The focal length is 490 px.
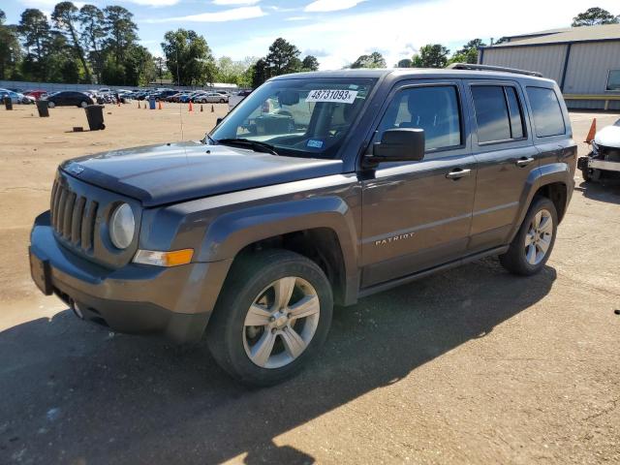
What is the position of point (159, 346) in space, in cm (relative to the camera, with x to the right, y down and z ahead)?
(-107, 81, 346)

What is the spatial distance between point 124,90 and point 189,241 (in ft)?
276

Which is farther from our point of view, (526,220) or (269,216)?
(526,220)

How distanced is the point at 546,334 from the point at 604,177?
7.21 metres

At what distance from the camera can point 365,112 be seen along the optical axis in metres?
3.30

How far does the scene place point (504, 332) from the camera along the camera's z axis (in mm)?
3830

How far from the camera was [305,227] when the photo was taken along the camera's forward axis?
2.88 metres

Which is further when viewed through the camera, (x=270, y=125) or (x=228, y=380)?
(x=270, y=125)

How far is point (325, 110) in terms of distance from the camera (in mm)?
3518

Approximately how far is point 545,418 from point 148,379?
2.41 meters

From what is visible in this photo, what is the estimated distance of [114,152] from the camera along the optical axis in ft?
11.6

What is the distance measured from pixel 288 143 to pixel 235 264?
1091 mm

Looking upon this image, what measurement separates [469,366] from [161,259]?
219cm

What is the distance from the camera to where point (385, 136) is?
3029mm

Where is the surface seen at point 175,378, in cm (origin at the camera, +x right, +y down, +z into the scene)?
(-86, 93, 310)

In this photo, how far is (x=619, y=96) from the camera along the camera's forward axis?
120 ft

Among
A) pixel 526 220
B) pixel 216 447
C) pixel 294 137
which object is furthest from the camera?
pixel 526 220

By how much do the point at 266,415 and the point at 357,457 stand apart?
584 mm

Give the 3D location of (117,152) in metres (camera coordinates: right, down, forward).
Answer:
(-1.39, -0.58, 3.52)

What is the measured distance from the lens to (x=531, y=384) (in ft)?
10.4

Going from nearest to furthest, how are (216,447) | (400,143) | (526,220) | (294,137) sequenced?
(216,447) → (400,143) → (294,137) → (526,220)

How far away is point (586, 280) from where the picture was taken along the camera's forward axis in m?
4.94
